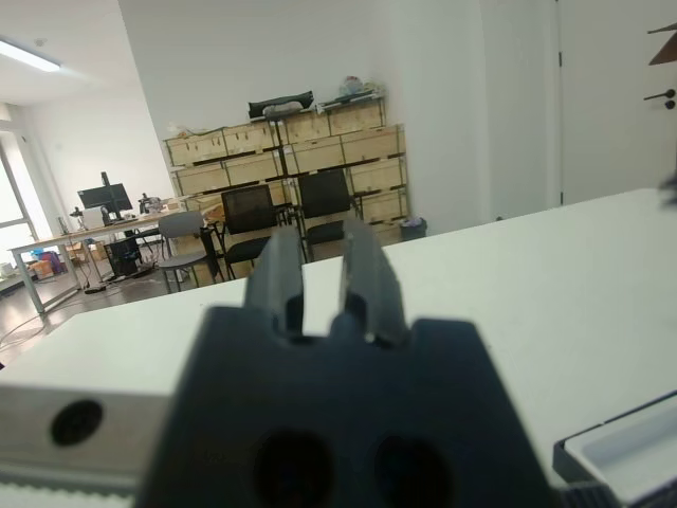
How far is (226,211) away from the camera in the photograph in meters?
2.62

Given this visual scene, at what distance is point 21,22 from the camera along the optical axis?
273.6cm

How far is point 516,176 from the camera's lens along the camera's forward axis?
8.098ft

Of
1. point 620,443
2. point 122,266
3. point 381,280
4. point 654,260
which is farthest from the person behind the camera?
point 122,266

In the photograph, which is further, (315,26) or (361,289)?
(315,26)

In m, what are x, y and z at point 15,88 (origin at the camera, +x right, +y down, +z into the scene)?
(-3.862, -2.122, 3.810)

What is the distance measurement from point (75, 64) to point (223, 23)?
232.7 centimetres

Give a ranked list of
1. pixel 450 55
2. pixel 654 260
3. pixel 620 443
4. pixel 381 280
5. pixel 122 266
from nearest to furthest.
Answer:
pixel 381 280, pixel 620 443, pixel 654 260, pixel 450 55, pixel 122 266

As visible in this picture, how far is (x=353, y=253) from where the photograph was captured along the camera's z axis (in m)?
0.09

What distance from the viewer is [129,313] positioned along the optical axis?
607mm

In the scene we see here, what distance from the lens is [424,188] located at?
2.67 metres

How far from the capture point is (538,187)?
8.273ft

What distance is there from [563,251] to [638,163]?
2189 millimetres

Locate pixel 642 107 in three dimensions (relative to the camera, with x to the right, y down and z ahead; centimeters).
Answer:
(192.6, -88.5, 178.5)

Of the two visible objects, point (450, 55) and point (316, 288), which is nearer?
point (316, 288)

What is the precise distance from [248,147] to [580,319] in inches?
112.04

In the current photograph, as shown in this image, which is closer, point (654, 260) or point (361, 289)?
point (361, 289)

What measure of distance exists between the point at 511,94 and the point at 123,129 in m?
4.69

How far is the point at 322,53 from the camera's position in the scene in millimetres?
2745

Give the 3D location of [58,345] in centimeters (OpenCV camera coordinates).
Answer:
(-44.1, 15.2, 52.2)

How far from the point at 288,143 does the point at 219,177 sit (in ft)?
2.33

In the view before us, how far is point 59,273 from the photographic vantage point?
4328 millimetres

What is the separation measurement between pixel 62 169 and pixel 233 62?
3.51 m
